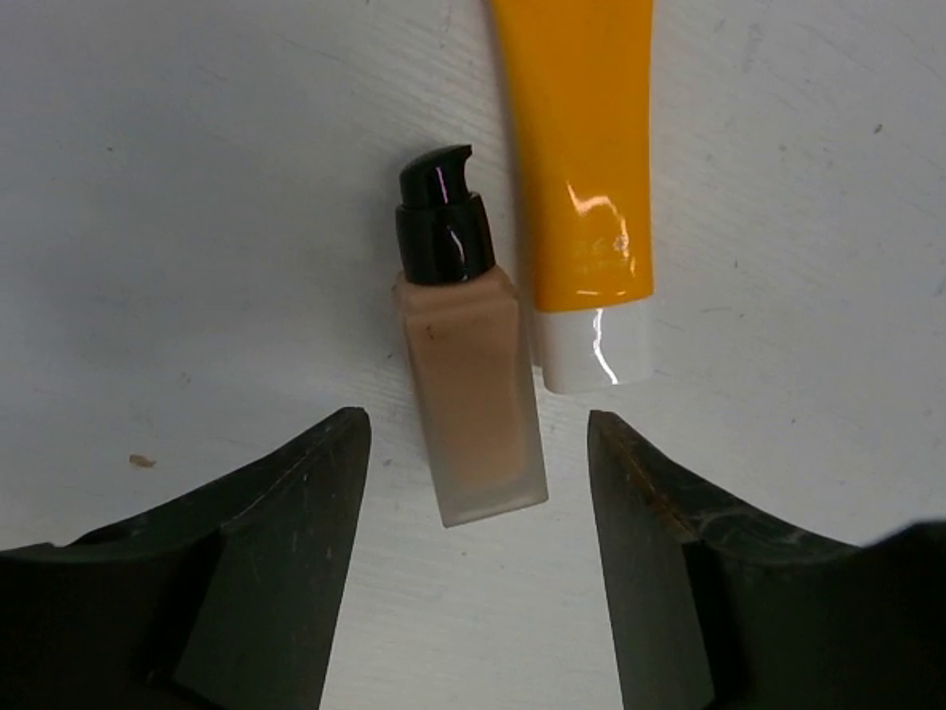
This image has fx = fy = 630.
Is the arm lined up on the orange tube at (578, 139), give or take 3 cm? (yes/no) no
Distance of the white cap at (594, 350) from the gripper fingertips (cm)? about 5.0 cm
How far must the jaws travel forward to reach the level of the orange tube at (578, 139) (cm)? about 6.6 cm
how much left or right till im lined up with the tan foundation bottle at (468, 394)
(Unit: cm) left: 0.3 cm
